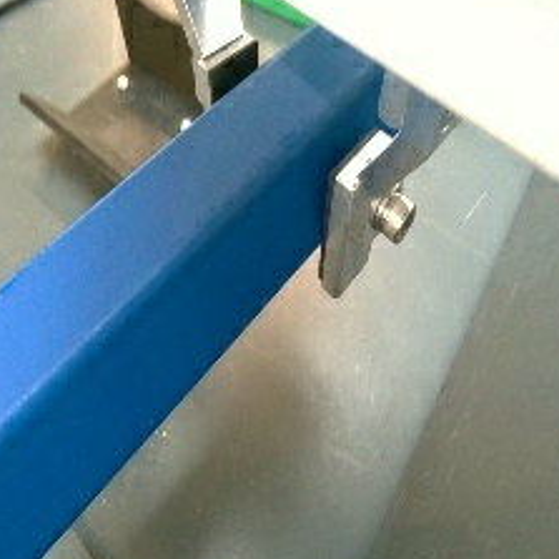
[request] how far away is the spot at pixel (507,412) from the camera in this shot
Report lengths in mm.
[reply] 180 mm
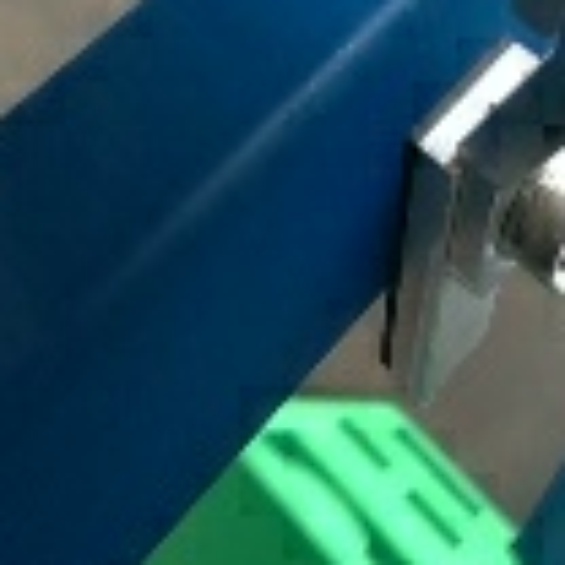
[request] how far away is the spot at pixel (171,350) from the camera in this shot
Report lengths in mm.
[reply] 100 mm
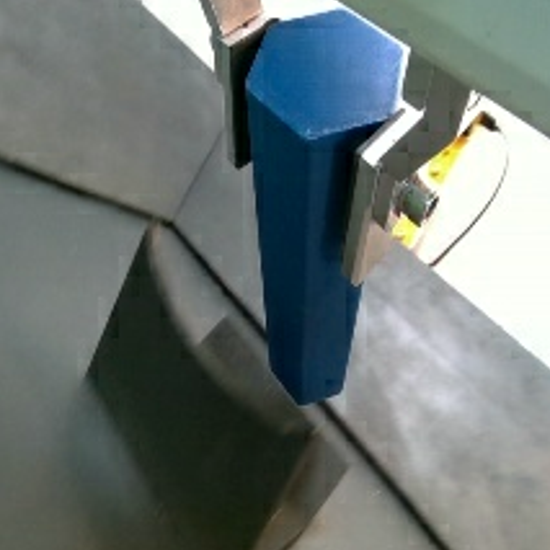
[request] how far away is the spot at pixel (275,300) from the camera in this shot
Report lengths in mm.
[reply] 172 mm
